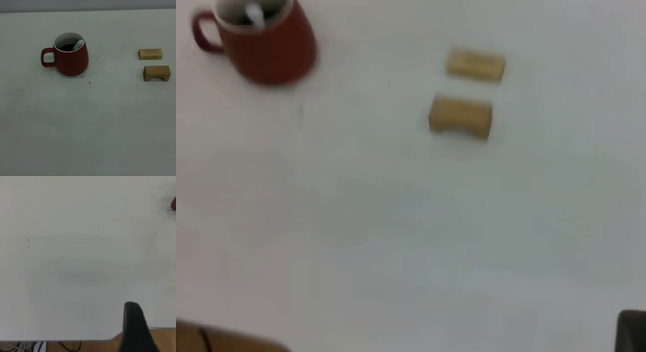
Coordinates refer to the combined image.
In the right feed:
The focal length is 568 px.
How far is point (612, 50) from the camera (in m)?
0.67
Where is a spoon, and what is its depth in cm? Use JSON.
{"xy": [254, 12], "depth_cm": 59.8}
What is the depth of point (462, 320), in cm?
49.7
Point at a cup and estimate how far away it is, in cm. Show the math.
Location: (262, 47)
Edge pixels: (228, 58), (303, 9)
Apparent span = √((303 - 228)² + (58 - 9)²) = 90 px
Physical span ≈ 9.2 cm
Depth = focal length · physical span / apparent span = 568 · 9.2 / 90 = 58.1 cm
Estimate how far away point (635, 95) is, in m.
0.63
